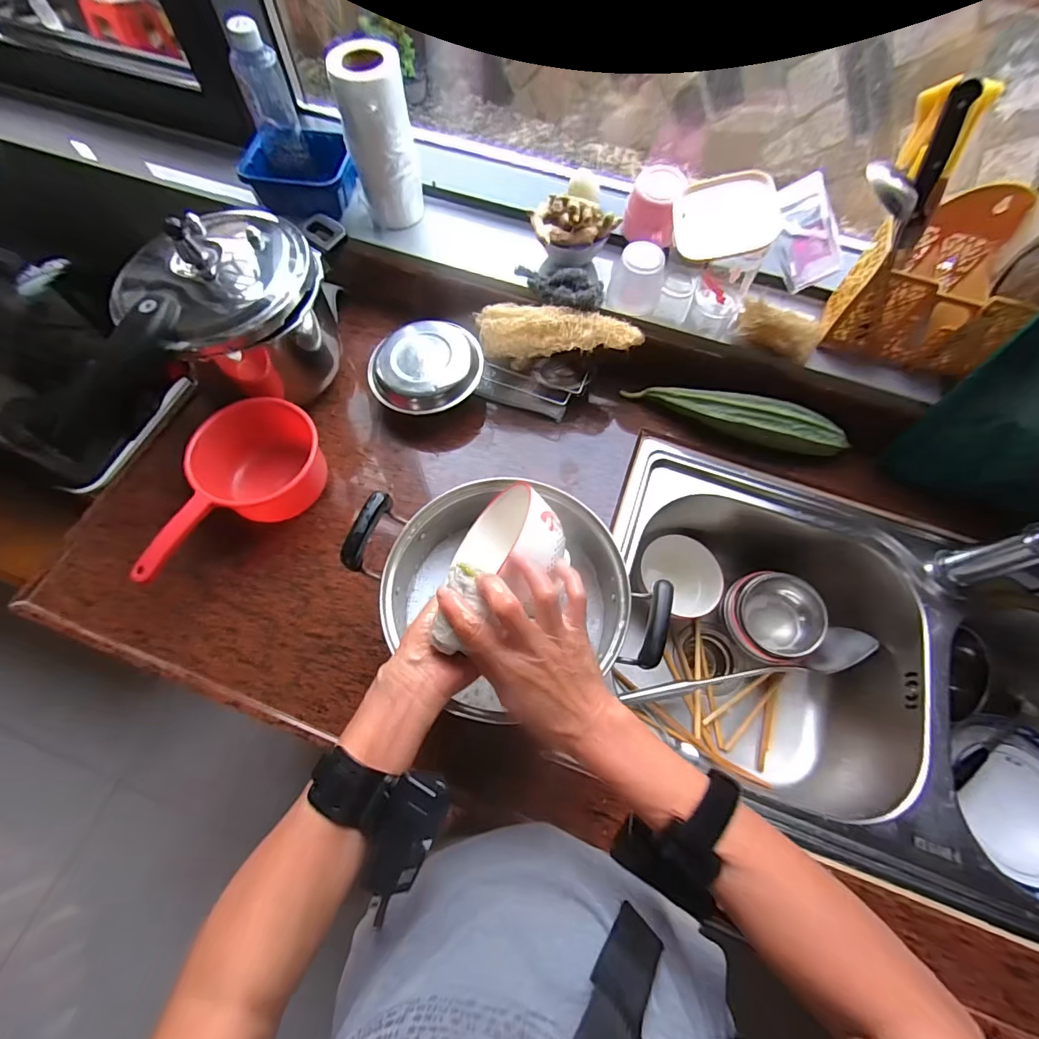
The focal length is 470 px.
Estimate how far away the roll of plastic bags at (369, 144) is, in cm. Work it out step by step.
Endpoints: (357, 38), (395, 230)
Physical span ≈ 25.2 cm
Span in the image = √((395 − 357)² + (230 − 38)²) = 196 px
Distance = focal length × physical span ÷ span in the image = 470 × 25.2 ÷ 196 = 60.4 cm
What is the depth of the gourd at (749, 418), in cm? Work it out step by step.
Endpoints: (621, 392), (848, 448)
Physical span ≈ 30.8 cm
Span in the image = √((848 − 621)² + (448 − 392)²) = 234 px
Distance = focal length × physical span ÷ span in the image = 470 × 30.8 ÷ 234 = 61.9 cm
